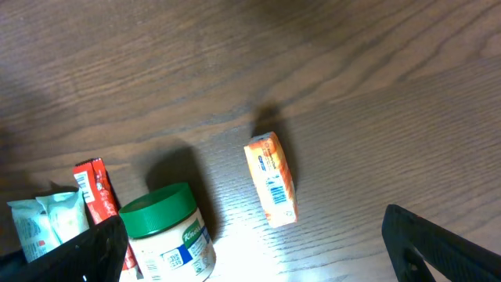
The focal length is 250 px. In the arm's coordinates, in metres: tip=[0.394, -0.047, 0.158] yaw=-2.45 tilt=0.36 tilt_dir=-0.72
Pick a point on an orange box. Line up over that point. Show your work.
Orange box: pixel (268, 168)
Going straight down, the gripper lands at: (257, 172)
Error right in the picture ~ 0.010 m
Error up in the picture ~ 0.004 m
Picture right, in the arm's axes = (cos(yaw), sin(yaw)) = (cos(-2.45), sin(-2.45)) = (-0.770, -0.638)
Picture up, in the arm's axes = (-sin(yaw), cos(yaw)) = (0.638, -0.770)
Move = error right * picture right + error up * picture up = 0.010 * (-0.770, -0.638) + 0.004 * (0.638, -0.770) = (-0.005, -0.009) m
Goal = tip + move = (0.394, -0.047) + (-0.005, -0.009) = (0.389, -0.056) m
Length of the move = sqrt((-0.005)**2 + (-0.009)**2) = 0.010 m
Lined up already (within 0.02 m)? 0.010 < 0.02, so yes
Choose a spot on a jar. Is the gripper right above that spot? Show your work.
Jar: pixel (169, 238)
Going straight down, the gripper lands at: (257, 172)
Error right in the picture ~ -0.072 m
Error up in the picture ~ -0.055 m
Picture right, in the arm's axes = (cos(yaw), sin(yaw)) = (cos(-2.45), sin(-2.45)) = (-0.770, -0.638)
Picture up, in the arm's axes = (-sin(yaw), cos(yaw)) = (0.638, -0.770)
Move = error right * picture right + error up * picture up = -0.072 * (-0.770, -0.638) + (-0.055) * (0.638, -0.770) = (0.020, 0.088) m
Goal = tip + move = (0.394, -0.047) + (0.020, 0.088) = (0.414, 0.041) m
Length of the move = sqrt(0.020**2 + 0.088**2) = 0.090 m
Lined up (within 0.02 m)? 0.090 >= 0.02, so no
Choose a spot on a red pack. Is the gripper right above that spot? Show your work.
Red pack: pixel (89, 171)
Going straight down, the gripper lands at: (257, 172)
Error right in the picture ~ -0.180 m
Error up in the picture ~ -0.012 m
Picture right, in the arm's axes = (cos(yaw), sin(yaw)) = (cos(-2.45), sin(-2.45)) = (-0.770, -0.638)
Picture up, in the arm's axes = (-sin(yaw), cos(yaw)) = (0.638, -0.770)
Move = error right * picture right + error up * picture up = -0.180 * (-0.770, -0.638) + (-0.012) * (0.638, -0.770) = (0.131, 0.124) m
Goal = tip + move = (0.394, -0.047) + (0.131, 0.124) = (0.525, 0.077) m
Length of the move = sqrt(0.131**2 + 0.124**2) = 0.180 m
Lined up (within 0.02 m)? 0.180 >= 0.02, so no
